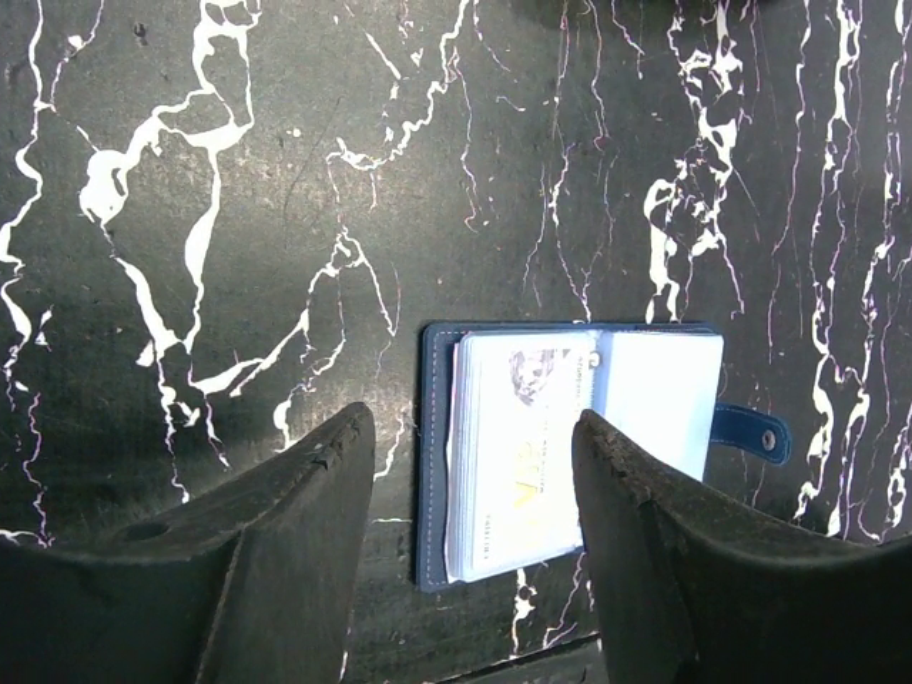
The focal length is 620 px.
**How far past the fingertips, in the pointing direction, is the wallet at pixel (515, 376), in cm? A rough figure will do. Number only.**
6

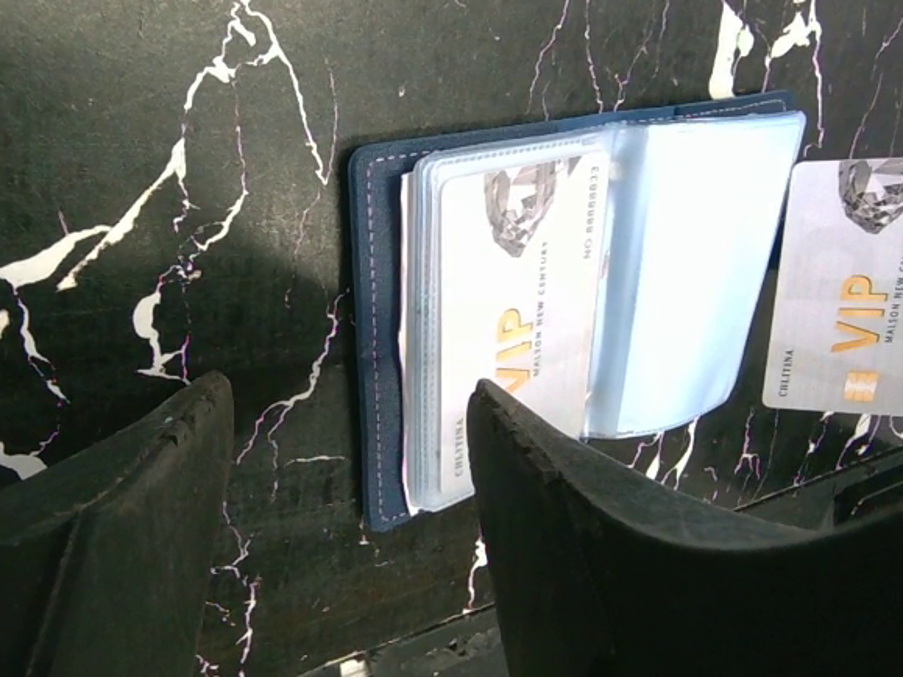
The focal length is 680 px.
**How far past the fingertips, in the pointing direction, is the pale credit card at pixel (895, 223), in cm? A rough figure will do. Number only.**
6

